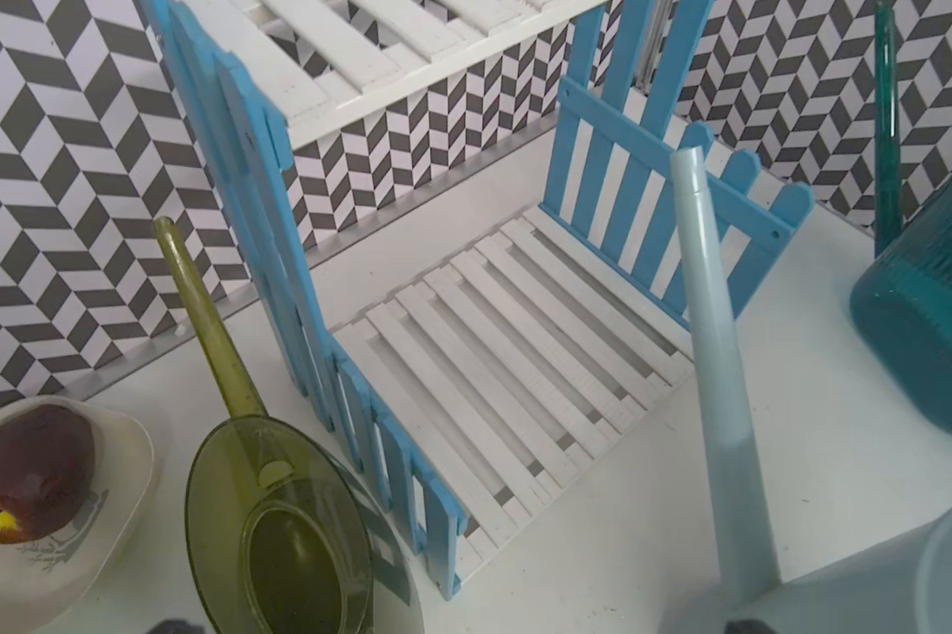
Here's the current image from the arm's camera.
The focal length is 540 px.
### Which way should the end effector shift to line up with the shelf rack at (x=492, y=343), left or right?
The shelf rack at (x=492, y=343)? right.

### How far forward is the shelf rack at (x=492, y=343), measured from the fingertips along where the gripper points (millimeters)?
Estimated 350 mm.

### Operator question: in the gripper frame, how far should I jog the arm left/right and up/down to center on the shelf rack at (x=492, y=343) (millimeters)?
It's 68 mm right and 152 mm down.

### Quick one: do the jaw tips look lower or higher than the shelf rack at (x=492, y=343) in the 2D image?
The jaw tips are lower in the 2D image.

